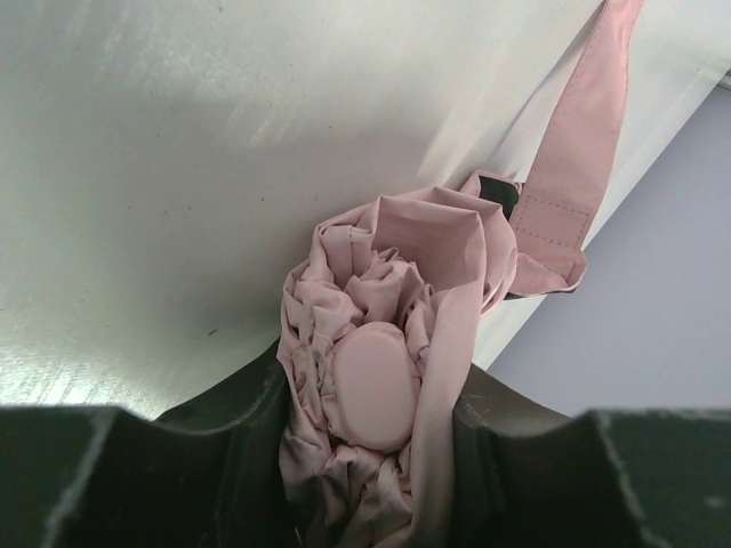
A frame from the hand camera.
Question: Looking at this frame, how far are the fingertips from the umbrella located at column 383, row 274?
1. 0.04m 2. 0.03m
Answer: 1

